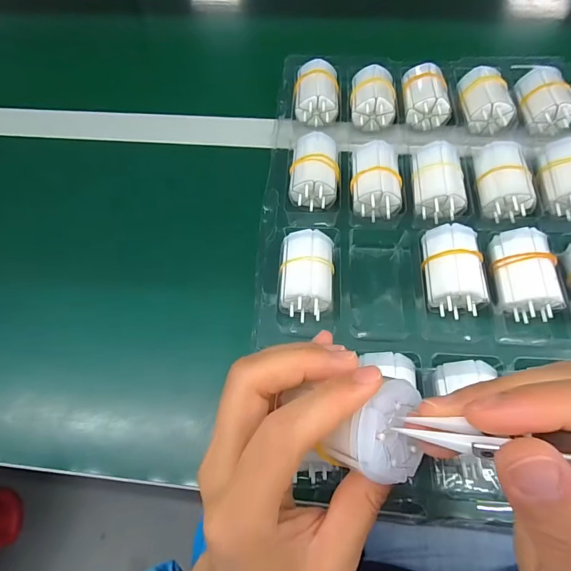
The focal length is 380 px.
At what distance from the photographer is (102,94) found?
119.4 centimetres

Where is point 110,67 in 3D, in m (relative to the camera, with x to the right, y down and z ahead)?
(-0.545, -0.680, 1.190)

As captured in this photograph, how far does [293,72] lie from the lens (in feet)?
1.247

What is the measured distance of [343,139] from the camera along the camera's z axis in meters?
0.368

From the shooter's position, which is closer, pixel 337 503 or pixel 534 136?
pixel 337 503

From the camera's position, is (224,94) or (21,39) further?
(224,94)

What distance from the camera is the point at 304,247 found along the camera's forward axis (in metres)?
0.280

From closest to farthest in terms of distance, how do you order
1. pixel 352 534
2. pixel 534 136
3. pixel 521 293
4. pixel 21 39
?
pixel 352 534 → pixel 521 293 → pixel 534 136 → pixel 21 39

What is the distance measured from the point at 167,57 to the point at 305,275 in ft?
4.432

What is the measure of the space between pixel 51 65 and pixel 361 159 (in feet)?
3.800

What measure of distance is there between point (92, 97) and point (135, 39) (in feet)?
0.801

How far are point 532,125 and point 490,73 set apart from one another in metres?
0.061

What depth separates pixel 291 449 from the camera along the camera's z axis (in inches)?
5.00

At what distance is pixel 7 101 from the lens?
1031mm

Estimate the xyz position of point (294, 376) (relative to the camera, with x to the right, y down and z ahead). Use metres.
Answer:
(0.004, 0.036, 0.154)

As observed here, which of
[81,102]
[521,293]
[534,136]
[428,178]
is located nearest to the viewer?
[521,293]

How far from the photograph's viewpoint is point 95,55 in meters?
1.152

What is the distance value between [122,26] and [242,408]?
4.676ft

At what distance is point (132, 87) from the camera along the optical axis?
1258 millimetres

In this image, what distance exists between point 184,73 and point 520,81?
127.7 centimetres

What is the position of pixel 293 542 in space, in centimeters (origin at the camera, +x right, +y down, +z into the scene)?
(0.3, 9.8, 14.6)

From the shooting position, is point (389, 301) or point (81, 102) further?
point (81, 102)

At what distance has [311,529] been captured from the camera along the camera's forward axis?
153mm
